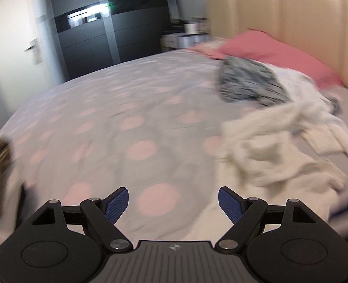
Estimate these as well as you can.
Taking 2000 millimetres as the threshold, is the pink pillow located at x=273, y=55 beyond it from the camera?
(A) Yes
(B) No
B
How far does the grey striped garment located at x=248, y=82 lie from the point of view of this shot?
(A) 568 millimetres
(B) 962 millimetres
A
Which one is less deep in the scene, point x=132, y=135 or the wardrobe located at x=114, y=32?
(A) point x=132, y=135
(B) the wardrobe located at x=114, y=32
A
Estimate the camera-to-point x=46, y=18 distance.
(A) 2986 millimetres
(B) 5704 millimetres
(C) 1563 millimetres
C
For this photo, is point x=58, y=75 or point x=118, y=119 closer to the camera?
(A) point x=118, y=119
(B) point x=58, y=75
A
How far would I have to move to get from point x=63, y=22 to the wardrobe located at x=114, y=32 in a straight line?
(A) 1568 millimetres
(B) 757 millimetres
B
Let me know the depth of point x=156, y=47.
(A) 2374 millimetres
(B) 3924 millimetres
A
